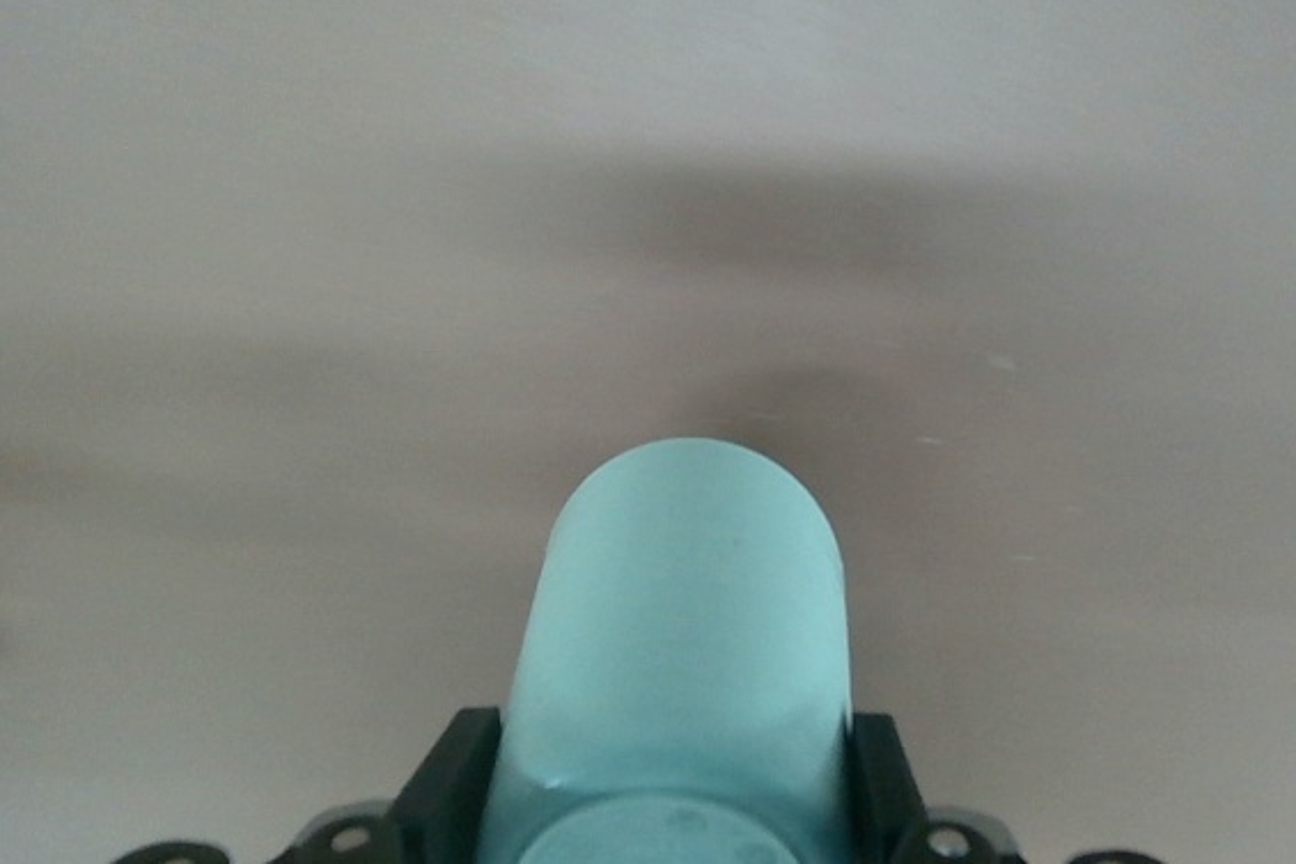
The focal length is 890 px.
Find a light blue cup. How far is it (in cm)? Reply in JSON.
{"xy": [666, 839], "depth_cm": 12.1}
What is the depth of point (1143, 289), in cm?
30.3
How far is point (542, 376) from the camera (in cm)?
32.5
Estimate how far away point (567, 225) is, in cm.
30.5
